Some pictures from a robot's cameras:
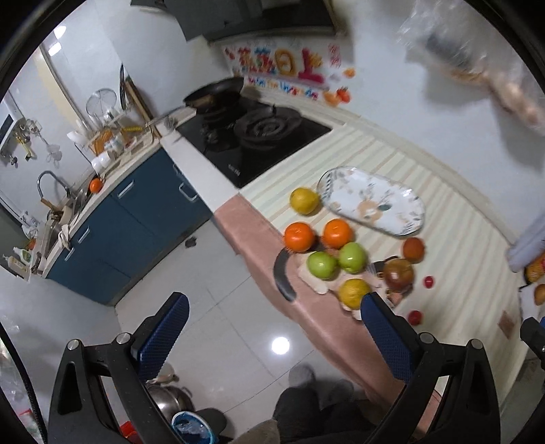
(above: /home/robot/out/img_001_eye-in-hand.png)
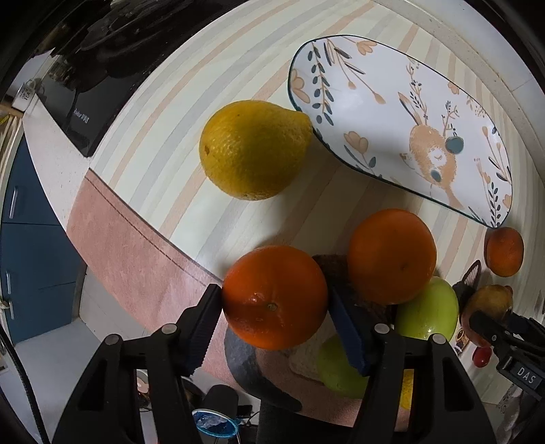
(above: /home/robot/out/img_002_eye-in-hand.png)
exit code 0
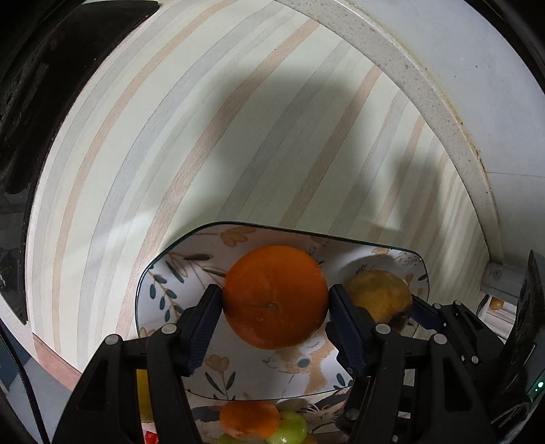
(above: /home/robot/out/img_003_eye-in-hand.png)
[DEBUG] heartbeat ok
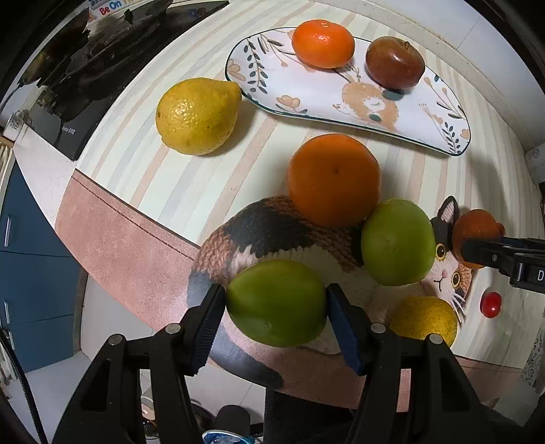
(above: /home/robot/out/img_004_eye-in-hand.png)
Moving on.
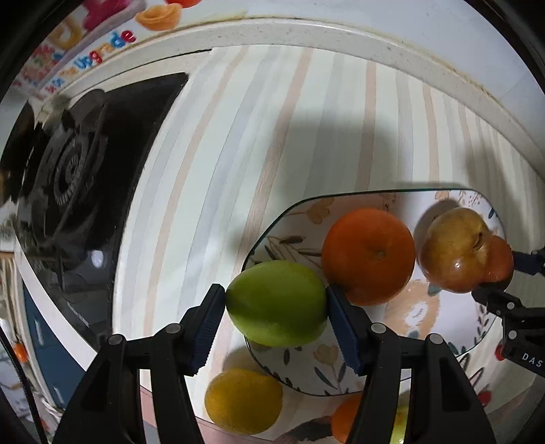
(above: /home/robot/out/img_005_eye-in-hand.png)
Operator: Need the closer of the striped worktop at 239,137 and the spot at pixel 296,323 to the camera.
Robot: The spot at pixel 296,323 is closer to the camera.
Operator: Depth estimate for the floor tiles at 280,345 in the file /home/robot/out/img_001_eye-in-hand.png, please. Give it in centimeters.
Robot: It's about 103.1cm away.
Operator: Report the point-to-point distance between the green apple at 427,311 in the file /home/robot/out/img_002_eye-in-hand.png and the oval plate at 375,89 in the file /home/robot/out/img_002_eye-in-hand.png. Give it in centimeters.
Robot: Roughly 18.7cm in a straight line.
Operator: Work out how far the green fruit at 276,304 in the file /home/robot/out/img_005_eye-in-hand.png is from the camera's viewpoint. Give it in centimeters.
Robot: Estimated at 9.7cm.
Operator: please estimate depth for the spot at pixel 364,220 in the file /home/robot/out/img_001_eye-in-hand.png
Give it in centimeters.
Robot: 43.9cm.
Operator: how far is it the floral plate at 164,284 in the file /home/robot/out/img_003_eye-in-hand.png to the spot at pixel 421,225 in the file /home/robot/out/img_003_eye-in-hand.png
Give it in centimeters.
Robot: Looks like 25.5cm.
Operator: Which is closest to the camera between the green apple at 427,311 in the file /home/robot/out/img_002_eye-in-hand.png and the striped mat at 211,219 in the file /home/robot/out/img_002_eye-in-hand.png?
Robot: Going with the green apple.
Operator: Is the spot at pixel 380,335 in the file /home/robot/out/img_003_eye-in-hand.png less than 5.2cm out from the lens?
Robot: No
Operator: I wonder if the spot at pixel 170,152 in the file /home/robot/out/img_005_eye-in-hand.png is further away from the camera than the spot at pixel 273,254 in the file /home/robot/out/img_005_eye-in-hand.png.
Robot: Yes
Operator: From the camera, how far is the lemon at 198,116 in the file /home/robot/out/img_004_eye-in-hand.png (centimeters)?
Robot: Roughly 11.3cm.
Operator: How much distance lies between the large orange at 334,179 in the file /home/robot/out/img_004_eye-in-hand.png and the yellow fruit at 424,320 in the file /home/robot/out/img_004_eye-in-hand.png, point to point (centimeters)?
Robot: Roughly 10.9cm.
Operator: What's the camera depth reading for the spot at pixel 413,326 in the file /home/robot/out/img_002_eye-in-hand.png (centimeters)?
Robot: Depth: 10.7cm.
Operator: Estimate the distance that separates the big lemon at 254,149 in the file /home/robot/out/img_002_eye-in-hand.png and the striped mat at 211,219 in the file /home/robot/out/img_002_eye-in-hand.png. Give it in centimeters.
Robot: About 7.5cm.
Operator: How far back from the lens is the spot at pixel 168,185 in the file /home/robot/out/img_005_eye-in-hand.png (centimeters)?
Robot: Its depth is about 18.8cm.
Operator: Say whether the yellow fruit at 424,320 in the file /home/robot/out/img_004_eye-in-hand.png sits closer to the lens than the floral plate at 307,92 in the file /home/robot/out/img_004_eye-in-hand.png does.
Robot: Yes
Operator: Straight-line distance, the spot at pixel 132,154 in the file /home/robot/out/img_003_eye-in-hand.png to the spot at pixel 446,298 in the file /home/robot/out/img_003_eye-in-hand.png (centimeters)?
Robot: That's roughly 44.0cm.
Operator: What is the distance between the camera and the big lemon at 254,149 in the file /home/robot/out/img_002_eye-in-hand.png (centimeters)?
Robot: The camera is 9.3cm from the big lemon at 254,149 in the file /home/robot/out/img_002_eye-in-hand.png.
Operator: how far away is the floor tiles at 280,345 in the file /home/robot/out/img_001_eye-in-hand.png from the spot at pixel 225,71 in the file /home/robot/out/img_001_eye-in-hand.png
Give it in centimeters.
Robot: Approximately 162.6cm.
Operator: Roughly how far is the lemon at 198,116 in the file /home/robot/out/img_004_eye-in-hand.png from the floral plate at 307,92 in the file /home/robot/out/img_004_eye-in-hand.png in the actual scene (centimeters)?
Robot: About 11.0cm, straight-line.
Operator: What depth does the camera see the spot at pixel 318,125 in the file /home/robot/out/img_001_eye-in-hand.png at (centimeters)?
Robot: Maybe 67.9cm.
